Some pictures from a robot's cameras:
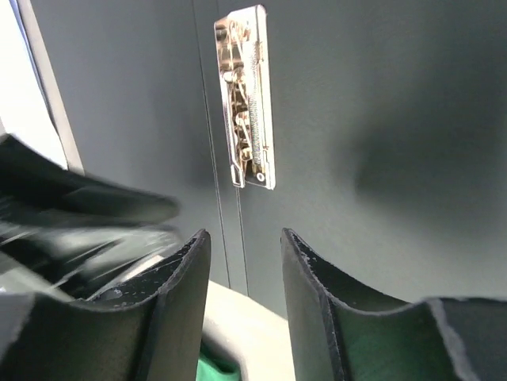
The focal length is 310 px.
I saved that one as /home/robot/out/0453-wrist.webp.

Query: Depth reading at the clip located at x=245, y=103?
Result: 186 mm.
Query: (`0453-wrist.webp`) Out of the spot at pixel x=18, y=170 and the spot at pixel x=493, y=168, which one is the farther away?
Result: The spot at pixel x=18, y=170.
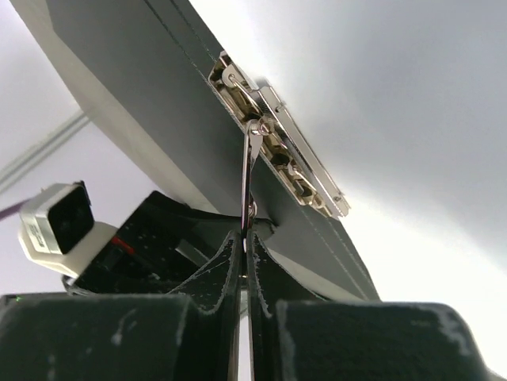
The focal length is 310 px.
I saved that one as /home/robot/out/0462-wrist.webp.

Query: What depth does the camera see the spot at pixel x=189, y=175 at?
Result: 387 mm.
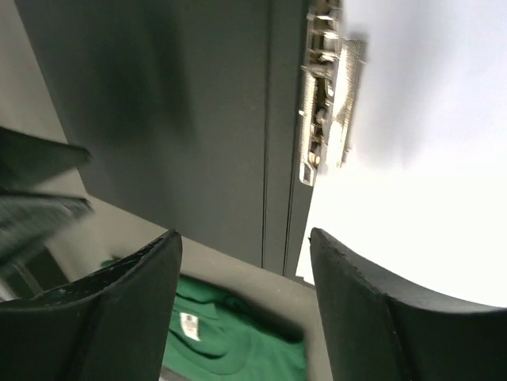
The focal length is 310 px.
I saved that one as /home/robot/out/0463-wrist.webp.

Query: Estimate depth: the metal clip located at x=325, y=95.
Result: 169 mm.
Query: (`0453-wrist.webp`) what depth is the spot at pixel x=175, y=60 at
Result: 214 mm.
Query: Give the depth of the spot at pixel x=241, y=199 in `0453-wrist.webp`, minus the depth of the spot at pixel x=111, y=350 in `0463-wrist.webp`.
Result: 149 mm.
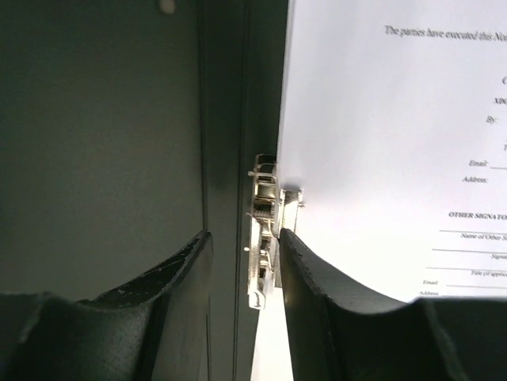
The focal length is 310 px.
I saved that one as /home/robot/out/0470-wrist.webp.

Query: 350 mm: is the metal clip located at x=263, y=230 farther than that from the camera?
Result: Nope.
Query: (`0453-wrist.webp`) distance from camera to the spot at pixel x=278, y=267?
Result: 224 mm.
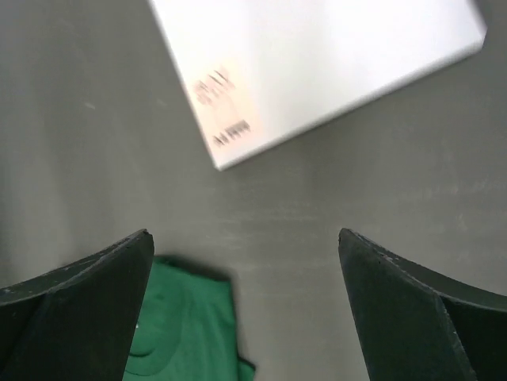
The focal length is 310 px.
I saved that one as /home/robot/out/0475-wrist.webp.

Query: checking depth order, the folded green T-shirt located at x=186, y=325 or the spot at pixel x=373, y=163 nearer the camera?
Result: The spot at pixel x=373, y=163.
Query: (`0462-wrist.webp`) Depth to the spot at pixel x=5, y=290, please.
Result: 751 mm.
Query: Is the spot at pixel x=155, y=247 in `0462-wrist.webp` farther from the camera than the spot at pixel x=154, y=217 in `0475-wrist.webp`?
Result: Nope.
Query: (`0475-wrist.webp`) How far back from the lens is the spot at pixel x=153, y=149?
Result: 369 mm.
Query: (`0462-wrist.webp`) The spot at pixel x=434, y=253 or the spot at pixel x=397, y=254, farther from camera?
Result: The spot at pixel x=397, y=254.
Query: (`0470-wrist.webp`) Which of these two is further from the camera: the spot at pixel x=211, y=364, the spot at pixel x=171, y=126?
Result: The spot at pixel x=211, y=364.
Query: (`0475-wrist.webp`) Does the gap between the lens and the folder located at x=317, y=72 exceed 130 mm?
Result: Yep.
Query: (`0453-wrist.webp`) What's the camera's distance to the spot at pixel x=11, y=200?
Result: 176 mm.
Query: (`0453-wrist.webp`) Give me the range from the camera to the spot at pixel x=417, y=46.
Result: 124 mm.
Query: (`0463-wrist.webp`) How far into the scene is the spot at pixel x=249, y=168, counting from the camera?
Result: 226 mm.
